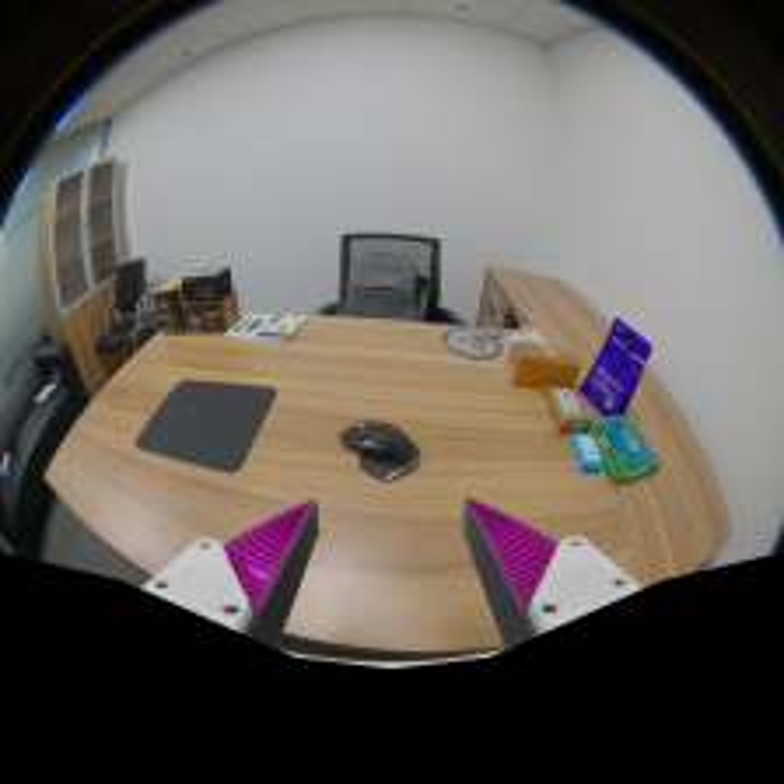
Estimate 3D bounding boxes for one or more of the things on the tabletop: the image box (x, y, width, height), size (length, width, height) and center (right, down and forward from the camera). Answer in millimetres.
- black computer mouse: [340, 420, 80, 60], [102, 66, 46], [-16, 81, 442] mm

